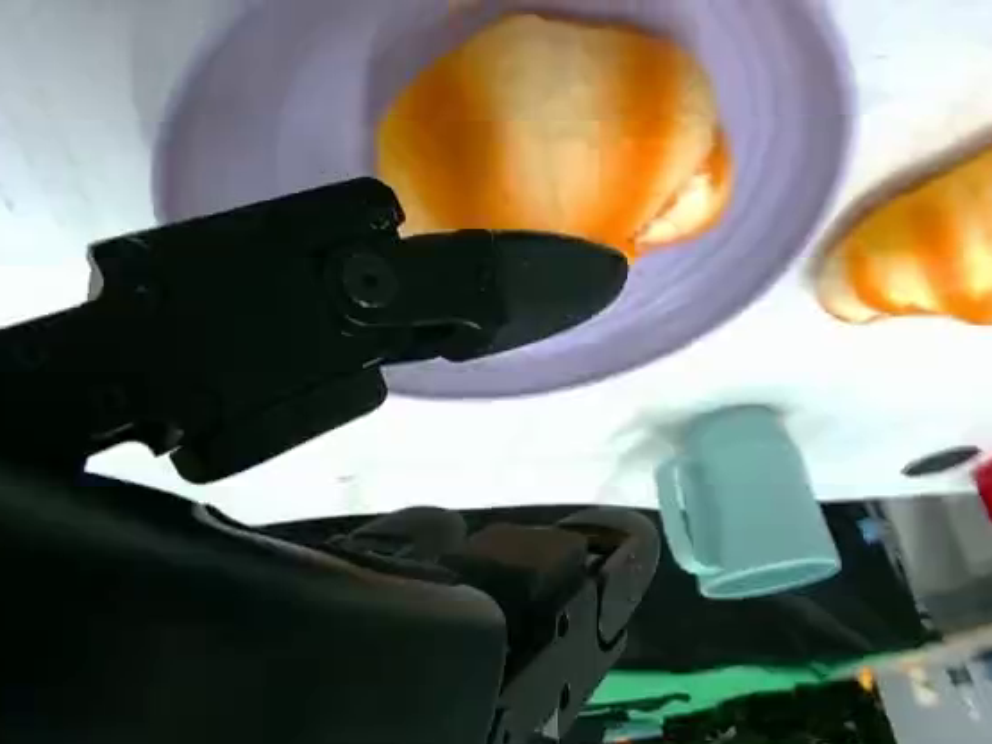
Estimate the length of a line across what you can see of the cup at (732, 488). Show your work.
Real span ≈ 12.1 cm
Endpoints: (707, 411), (768, 594)
Span in the image = √((768 − 707)² + (594 − 411)²) = 193 px
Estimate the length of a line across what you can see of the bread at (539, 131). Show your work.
Real span ≈ 9.2 cm
Endpoints: (388, 109), (728, 159)
Span in the image = √((728 − 388)² + (159 − 109)²) = 344 px
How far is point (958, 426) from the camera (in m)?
0.473
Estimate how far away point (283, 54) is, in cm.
17.2
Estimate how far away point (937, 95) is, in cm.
21.2
